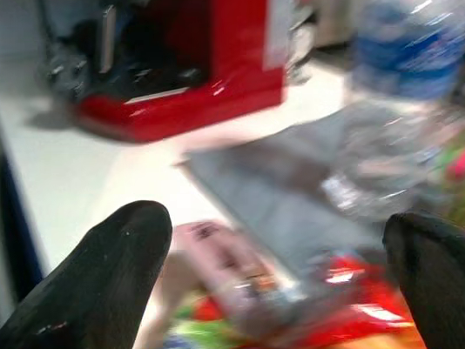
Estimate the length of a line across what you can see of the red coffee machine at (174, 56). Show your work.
True size ≈ 24.7 cm
Edge pixels: (48, 56), (286, 56)
Size in pixels = 286 - 48 = 238 px
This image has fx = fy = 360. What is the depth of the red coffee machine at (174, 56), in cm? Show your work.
Distance = focal length * true size / size in pixels = 360 * 24.7 / 238 = 37.4 cm
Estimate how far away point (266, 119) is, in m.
0.427
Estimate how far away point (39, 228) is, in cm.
27.5
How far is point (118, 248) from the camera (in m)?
0.071
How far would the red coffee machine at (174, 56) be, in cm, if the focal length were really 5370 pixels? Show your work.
Distance = focal length * true size / size in pixels = 5370 * 24.7 / 238 = 557.3 cm
